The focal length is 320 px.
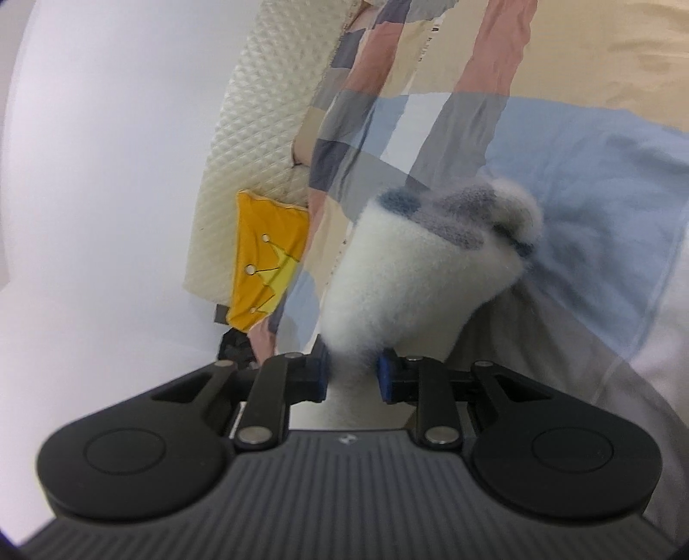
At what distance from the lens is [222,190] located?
1.27m

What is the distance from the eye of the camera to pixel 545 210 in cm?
23.3

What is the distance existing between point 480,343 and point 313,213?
86.8 centimetres

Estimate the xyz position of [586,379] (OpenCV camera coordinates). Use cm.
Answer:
(15.6, 7.5, 15.8)

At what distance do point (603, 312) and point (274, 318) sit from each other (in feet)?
3.67

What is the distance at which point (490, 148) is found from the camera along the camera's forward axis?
1.085ft

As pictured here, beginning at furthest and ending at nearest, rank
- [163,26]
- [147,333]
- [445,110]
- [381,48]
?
[147,333] > [163,26] > [381,48] > [445,110]

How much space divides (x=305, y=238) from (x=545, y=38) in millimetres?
1033

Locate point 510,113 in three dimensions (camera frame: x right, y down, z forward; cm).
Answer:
(18.4, -17.6, 30.3)

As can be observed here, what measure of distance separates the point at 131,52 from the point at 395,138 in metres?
1.36

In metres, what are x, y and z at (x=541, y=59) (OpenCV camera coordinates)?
(0.214, -0.232, 0.254)

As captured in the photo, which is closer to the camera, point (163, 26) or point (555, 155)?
point (555, 155)

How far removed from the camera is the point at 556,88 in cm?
23.2

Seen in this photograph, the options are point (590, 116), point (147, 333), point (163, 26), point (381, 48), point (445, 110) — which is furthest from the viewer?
point (147, 333)

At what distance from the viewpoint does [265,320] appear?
1208 millimetres

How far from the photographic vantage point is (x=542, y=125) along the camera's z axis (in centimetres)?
25.0

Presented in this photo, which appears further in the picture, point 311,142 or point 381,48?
point 311,142

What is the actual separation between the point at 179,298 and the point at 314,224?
1.03m

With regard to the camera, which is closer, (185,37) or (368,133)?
(368,133)

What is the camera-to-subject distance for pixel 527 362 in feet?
0.69

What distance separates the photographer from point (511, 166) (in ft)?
0.95

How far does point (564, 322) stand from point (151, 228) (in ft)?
5.53

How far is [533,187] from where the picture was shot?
0.828ft
